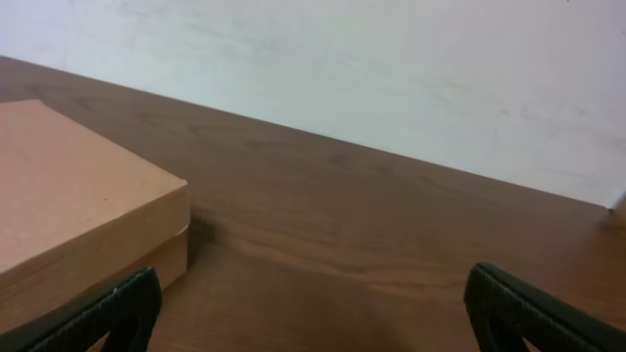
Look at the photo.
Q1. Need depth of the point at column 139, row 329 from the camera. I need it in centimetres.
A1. 9 cm.

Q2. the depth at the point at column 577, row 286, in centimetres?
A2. 39 cm.

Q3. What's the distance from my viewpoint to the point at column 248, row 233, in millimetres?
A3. 350 mm.

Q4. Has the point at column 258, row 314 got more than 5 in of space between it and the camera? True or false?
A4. True.

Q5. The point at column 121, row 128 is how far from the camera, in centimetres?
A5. 48 cm.

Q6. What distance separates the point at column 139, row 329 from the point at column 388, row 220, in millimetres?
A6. 373 mm.

